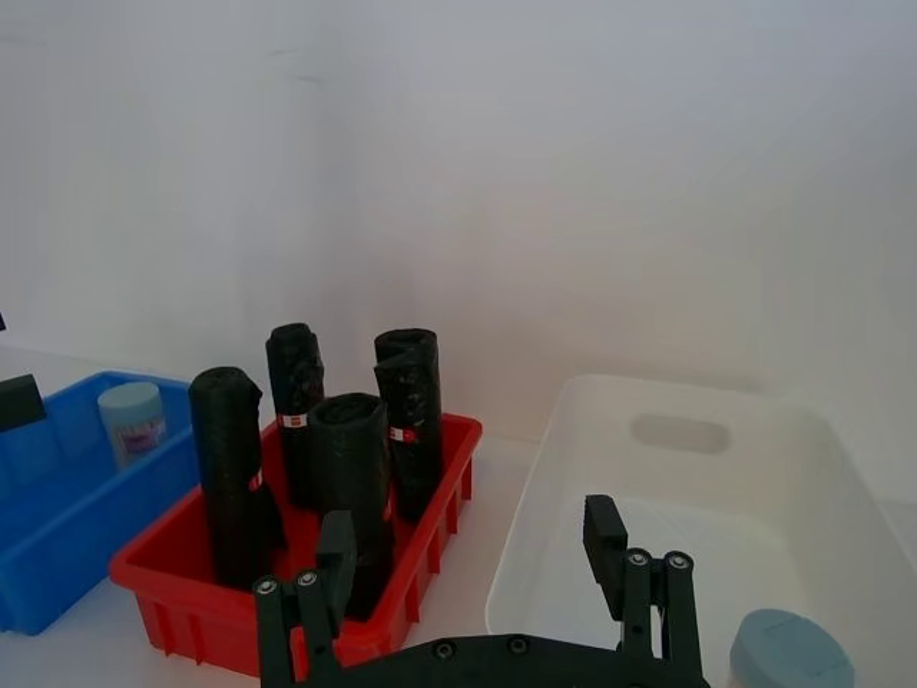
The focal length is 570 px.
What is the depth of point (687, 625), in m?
0.124
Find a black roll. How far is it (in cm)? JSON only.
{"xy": [406, 351], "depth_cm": 40.6}
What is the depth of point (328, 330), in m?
0.622
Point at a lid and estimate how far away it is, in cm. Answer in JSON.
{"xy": [781, 651], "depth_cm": 26.3}
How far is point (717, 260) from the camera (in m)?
0.469
